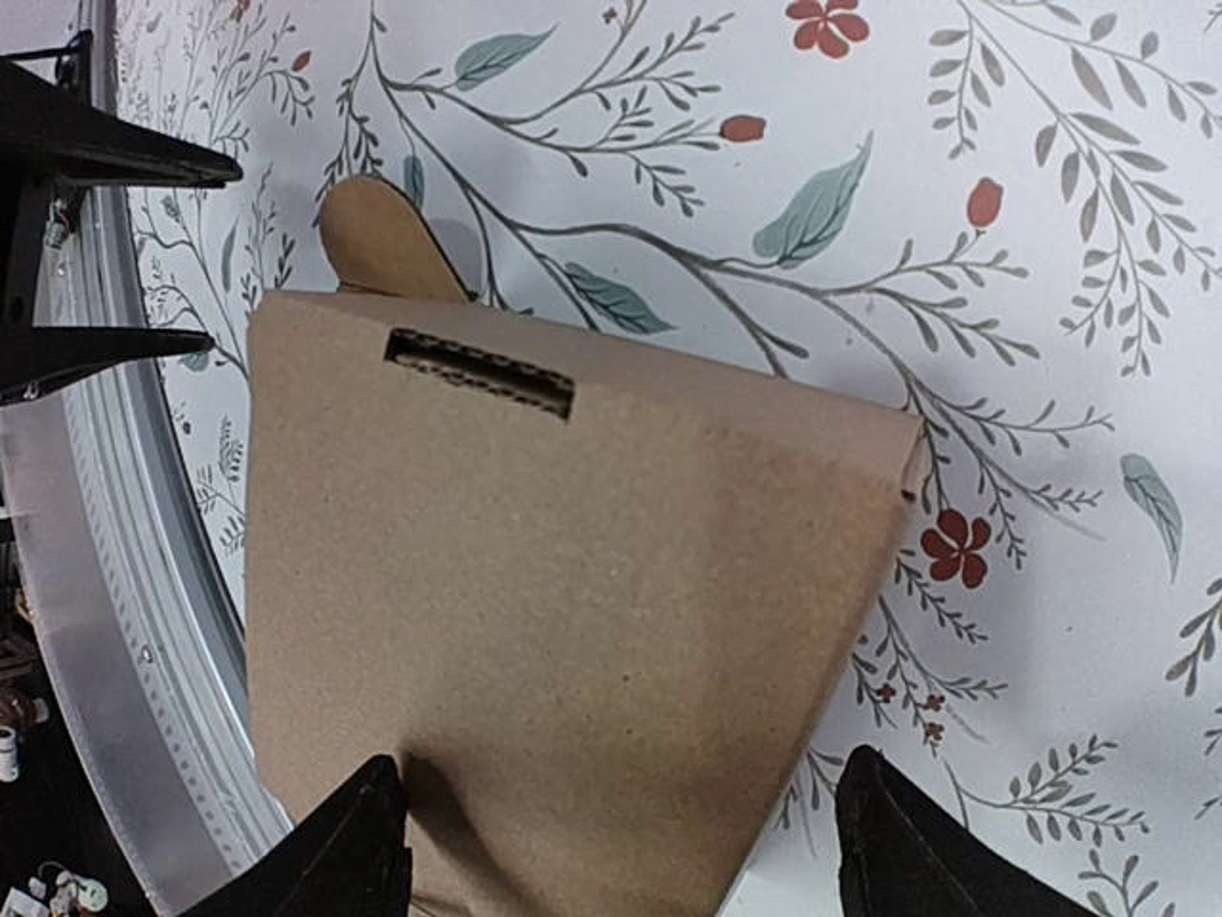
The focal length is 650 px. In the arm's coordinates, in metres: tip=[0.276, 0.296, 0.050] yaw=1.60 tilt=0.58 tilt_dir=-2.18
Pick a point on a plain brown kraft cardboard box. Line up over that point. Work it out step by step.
Plain brown kraft cardboard box: pixel (583, 597)
Where the gripper would land: (622, 790)
Error right in the image: about 0.005 m, ignoring height (the point only appears left of the landing spot because of the viewpoint)
Error up in the image: about 0.039 m
Image right, in the arm's axes = (cos(yaw), sin(yaw)) = (cos(1.60), sin(1.60)) = (-0.029, 1.000)
Image up, in the arm's axes = (-sin(yaw), cos(yaw)) = (-1.000, -0.029)
Move = error right * image right + error up * image up = 0.005 * (-0.029, 1.000) + 0.039 * (-1.000, -0.029) = (-0.039, 0.004) m
Goal = tip + move = (0.276, 0.296) + (-0.039, 0.004) = (0.237, 0.300) m
Length of the move = sqrt((-0.039)^2 + 0.004^2) = 0.039 m
Lined up to begin with (within 0.02 m)? 0.039 >= 0.02, so no
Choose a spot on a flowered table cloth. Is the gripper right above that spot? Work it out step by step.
Flowered table cloth: pixel (940, 209)
Where the gripper would land: (622, 790)
Error right in the image: about 0.045 m
Error up in the image: about 0.095 m
Image right, in the arm's axes = (cos(yaw), sin(yaw)) = (cos(1.60), sin(1.60)) = (-0.029, 1.000)
Image up, in the arm's axes = (-sin(yaw), cos(yaw)) = (-1.000, -0.029)
Move = error right * image right + error up * image up = 0.045 * (-0.029, 1.000) + 0.095 * (-1.000, -0.029) = (-0.096, 0.042) m
Goal = tip + move = (0.276, 0.296) + (-0.096, 0.042) = (0.180, 0.338) m
Length of the move = sqrt((-0.096)^2 + 0.042^2) = 0.105 m
Lined up (within 0.02 m)? 0.105 >= 0.02, so no
